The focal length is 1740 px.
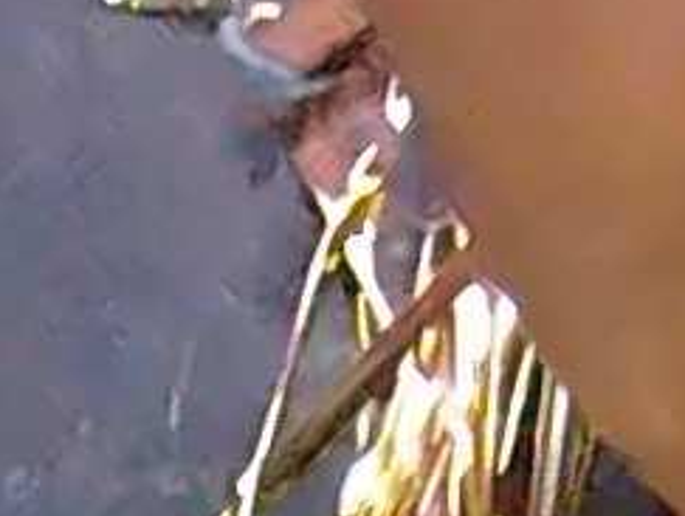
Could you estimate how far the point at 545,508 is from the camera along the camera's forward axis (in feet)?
2.162

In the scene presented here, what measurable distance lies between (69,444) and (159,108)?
0.540 feet

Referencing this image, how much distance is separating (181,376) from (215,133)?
0.386ft

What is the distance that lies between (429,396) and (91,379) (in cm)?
13.4

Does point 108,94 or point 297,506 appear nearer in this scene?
point 297,506

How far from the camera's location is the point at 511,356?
0.691 metres

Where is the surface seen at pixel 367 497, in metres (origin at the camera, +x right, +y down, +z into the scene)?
(0.009, 0.091, 0.665)

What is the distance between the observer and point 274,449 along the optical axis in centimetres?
67.2

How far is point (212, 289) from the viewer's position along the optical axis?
71.2cm

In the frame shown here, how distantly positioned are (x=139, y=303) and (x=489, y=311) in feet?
0.463

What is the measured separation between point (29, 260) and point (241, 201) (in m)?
0.092

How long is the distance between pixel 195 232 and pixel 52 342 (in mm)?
78

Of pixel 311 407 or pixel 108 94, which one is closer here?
pixel 311 407

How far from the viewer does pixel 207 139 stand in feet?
2.458

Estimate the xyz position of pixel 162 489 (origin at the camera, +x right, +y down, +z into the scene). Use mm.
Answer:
(-69, 89, 666)

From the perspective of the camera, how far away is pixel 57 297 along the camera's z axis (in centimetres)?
70.8

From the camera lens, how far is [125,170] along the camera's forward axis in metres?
0.745

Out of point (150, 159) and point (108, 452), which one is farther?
point (150, 159)

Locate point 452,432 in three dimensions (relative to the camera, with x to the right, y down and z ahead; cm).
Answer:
(4.2, 6.7, 67.8)

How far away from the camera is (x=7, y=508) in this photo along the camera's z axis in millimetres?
660

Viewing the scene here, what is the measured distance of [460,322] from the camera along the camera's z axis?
70.0 cm
